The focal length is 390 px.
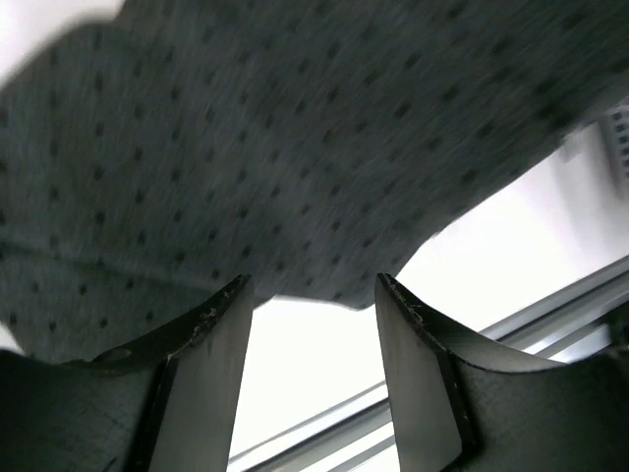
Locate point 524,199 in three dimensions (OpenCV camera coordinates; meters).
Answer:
(0.179, -0.029, 0.319)

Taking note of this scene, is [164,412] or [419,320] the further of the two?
[419,320]

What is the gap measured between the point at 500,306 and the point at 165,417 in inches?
12.20

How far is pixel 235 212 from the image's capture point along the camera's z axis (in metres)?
0.22

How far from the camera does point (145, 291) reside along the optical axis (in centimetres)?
21.2

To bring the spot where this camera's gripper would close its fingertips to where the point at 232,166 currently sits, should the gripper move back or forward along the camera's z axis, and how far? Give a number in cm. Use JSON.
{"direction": "forward", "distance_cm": 6.7}

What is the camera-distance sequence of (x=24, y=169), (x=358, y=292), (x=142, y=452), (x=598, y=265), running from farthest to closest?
(x=598, y=265) → (x=358, y=292) → (x=24, y=169) → (x=142, y=452)

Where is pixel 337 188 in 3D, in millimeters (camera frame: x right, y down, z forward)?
(15, -28, 235)

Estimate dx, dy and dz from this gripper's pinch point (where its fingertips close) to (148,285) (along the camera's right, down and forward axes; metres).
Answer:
(-0.090, 0.011, 0.063)

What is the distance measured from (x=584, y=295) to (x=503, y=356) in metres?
0.35

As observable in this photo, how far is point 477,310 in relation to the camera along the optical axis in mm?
307

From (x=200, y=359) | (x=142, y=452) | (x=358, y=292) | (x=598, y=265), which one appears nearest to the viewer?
(x=142, y=452)

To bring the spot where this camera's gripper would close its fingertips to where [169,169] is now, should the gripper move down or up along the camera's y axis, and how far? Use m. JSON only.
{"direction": "up", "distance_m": 0.053}

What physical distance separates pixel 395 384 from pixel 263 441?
6.95 inches

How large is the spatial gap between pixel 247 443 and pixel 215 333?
191 millimetres

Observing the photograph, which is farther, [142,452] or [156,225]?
[156,225]

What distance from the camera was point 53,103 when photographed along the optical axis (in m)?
0.19

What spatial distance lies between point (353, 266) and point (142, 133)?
0.15 m

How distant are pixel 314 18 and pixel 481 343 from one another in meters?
0.19

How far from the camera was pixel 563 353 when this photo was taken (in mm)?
338

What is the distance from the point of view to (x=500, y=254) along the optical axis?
0.31 meters

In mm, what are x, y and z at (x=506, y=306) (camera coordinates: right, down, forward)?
(163, 61, 316)

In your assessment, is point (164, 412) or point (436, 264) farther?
point (436, 264)

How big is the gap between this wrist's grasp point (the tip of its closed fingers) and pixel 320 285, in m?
0.10

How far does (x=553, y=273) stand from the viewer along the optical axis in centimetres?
33.3

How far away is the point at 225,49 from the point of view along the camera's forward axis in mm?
203

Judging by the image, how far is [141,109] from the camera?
0.20m
